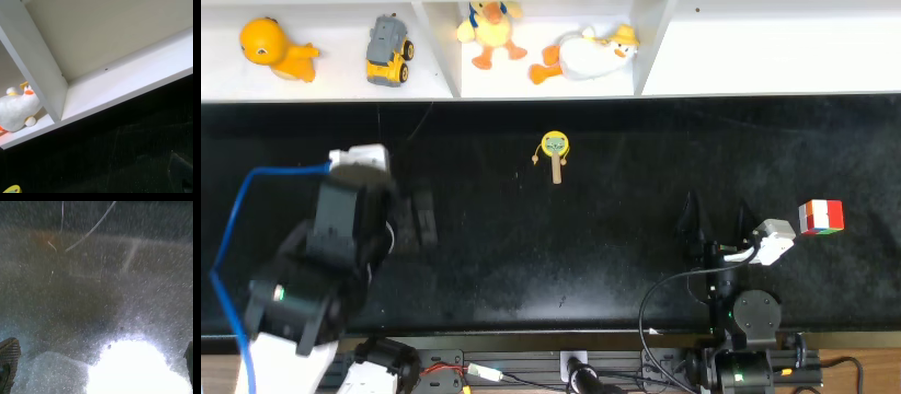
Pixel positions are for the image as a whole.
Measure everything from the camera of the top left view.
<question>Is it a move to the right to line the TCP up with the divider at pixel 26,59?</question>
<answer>no</answer>
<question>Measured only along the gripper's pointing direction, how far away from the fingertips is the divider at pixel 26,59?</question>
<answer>approx. 22.6cm</answer>
